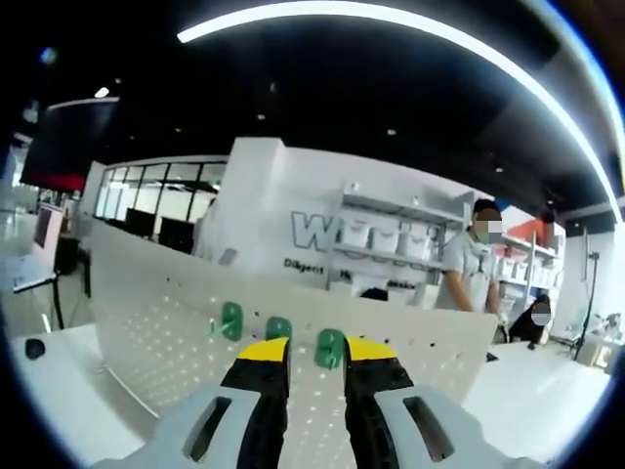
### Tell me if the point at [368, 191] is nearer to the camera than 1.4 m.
nope

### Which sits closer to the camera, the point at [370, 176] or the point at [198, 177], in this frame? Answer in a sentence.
Measured from the camera, the closer of the point at [370, 176] and the point at [198, 177] is the point at [370, 176].

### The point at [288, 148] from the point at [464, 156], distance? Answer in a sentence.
The vector from the point at [288, 148] to the point at [464, 156] has a length of 2.49 m.

